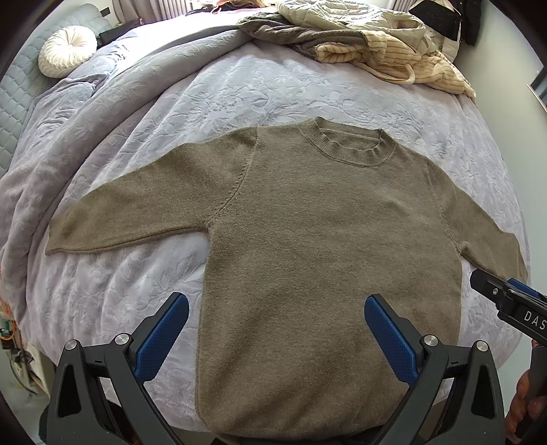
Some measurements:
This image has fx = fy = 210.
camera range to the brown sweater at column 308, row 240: 0.27 m
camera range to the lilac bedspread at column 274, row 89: 0.36 m
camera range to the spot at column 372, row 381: 0.20 m
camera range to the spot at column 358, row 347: 0.22 m
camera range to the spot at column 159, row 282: 0.25 m
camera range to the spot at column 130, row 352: 0.06 m
